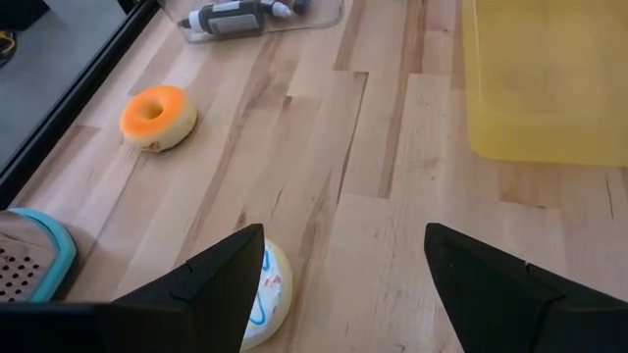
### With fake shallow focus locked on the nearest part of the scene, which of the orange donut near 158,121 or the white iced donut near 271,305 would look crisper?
the white iced donut

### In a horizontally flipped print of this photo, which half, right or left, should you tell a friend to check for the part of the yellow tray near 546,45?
left

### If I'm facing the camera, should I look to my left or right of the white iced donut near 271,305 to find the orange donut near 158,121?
right

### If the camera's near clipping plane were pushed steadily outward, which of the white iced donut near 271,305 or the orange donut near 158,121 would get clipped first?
the white iced donut

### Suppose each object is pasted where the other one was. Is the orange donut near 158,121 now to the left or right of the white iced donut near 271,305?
right

